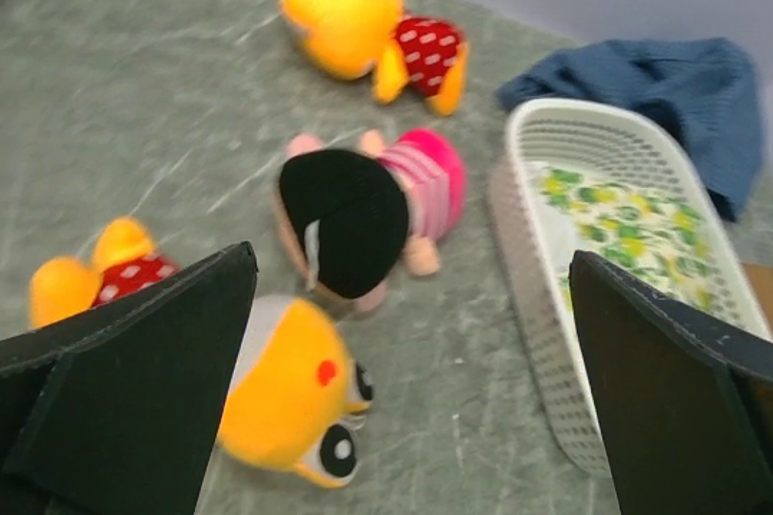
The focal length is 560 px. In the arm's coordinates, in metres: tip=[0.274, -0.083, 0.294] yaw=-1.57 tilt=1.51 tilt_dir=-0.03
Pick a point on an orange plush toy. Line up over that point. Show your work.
Orange plush toy: pixel (128, 263)
Where the gripper would land: (252, 423)
Gap right in the picture ≈ -0.087 m
Gap up in the picture ≈ 0.089 m
Picture right, in the arm's axes = (cos(yaw), sin(yaw)) = (cos(-1.57), sin(-1.57)) = (0.001, -1.000)
Picture up, in the arm's axes = (-sin(yaw), cos(yaw)) = (1.000, 0.001)
Move = gap right × picture right + gap up × picture up = -0.087 × (0.001, -1.000) + 0.089 × (1.000, 0.001) = (0.089, 0.087) m
Target = tip + move = (0.274, -0.083) + (0.089, 0.087) = (0.363, 0.004) m
Length of the move = √(0.089² + 0.087²) = 0.124 m
Already lined up (within 0.02 m)? 0.124 ≥ 0.02, so no
